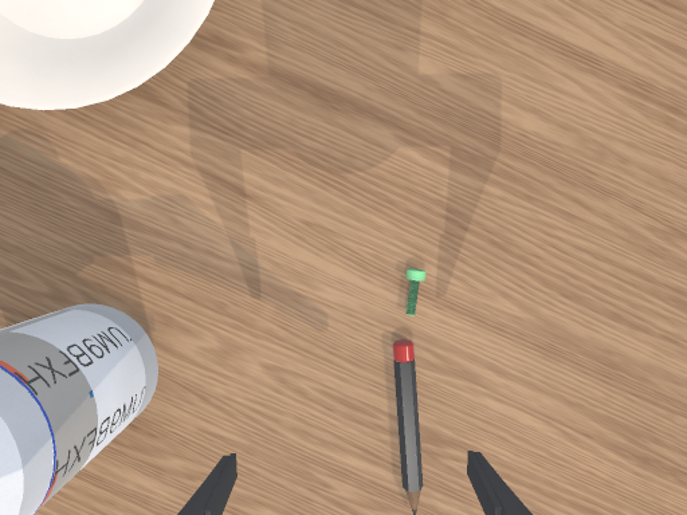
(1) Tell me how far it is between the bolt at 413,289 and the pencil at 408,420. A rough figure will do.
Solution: 67 millimeters or so.
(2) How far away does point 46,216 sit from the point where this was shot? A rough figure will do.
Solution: That's 233 millimeters.
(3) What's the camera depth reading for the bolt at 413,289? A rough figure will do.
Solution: The camera is 227 millimeters from the bolt at 413,289.
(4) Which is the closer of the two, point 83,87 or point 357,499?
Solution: Point 83,87 is closer to the camera.
